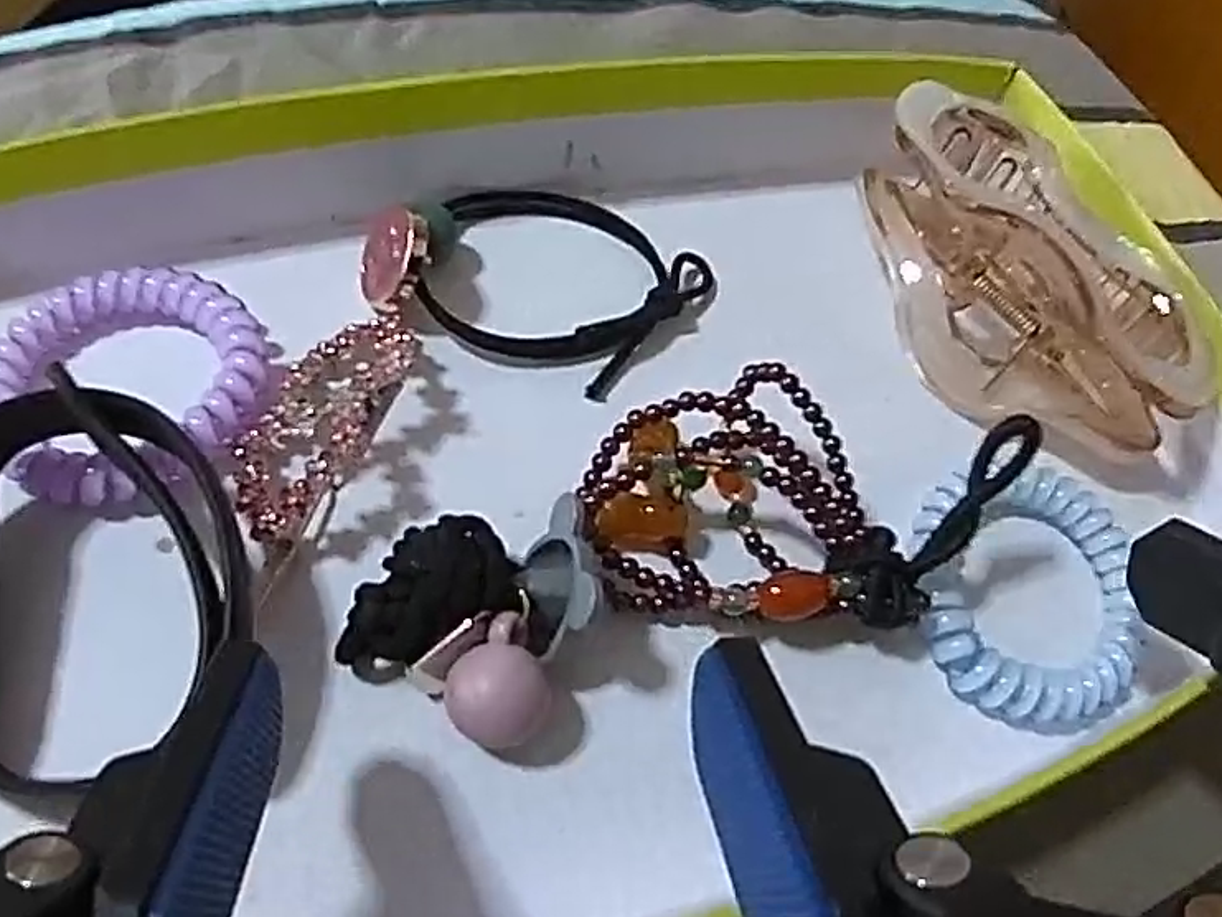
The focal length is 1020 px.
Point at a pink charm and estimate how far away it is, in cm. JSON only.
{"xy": [492, 693], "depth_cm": 14.0}
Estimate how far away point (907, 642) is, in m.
0.164
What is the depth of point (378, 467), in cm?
17.5
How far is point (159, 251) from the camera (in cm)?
19.7
